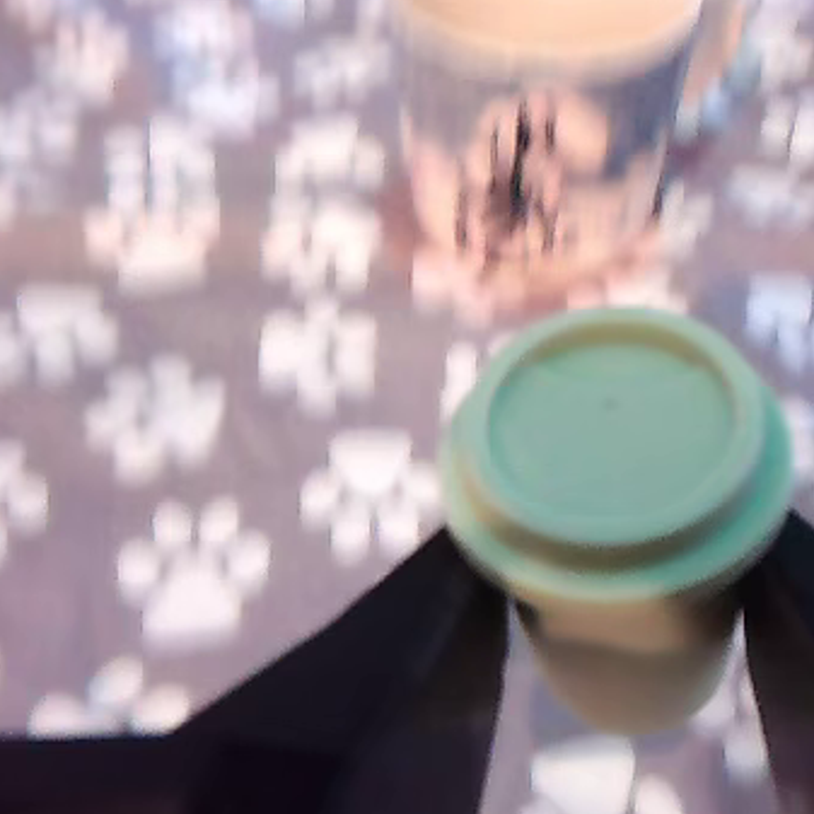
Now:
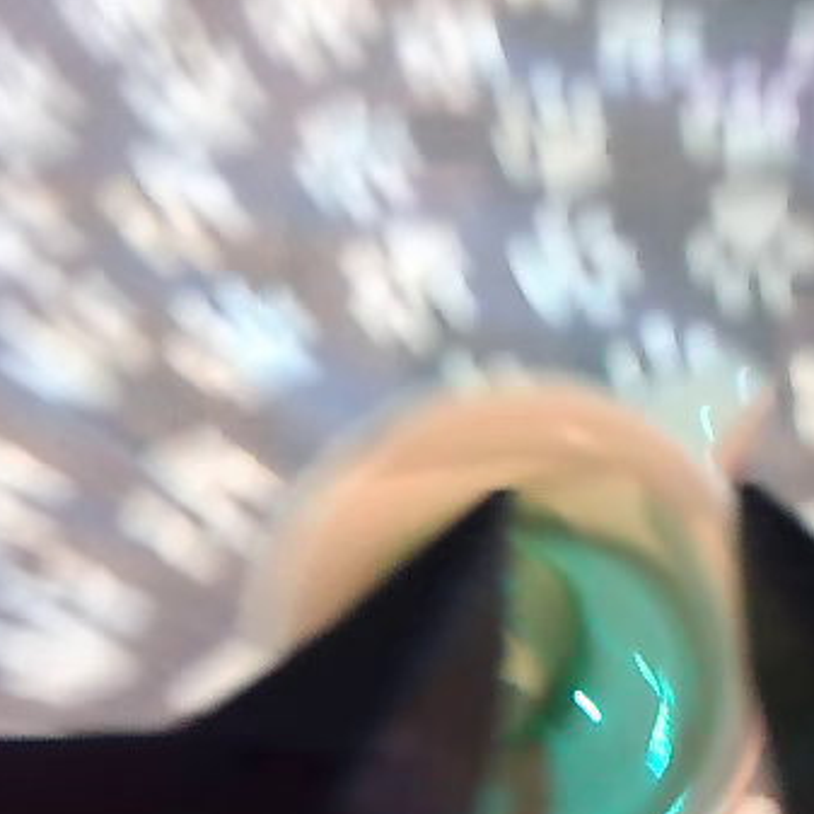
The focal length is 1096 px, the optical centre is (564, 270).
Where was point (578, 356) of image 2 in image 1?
hidden
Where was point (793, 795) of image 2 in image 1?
on the gripper
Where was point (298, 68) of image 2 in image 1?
out of view
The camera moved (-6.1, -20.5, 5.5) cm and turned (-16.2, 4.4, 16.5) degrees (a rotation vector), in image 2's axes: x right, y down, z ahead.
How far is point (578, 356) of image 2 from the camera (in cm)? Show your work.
In image 1: hidden, so can't triangulate
Depth by eye ≈ 29.9 cm
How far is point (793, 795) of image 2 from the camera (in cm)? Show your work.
In image 1: it moves with the camera, so can't triangulate
Depth by eye ≈ 10.8 cm
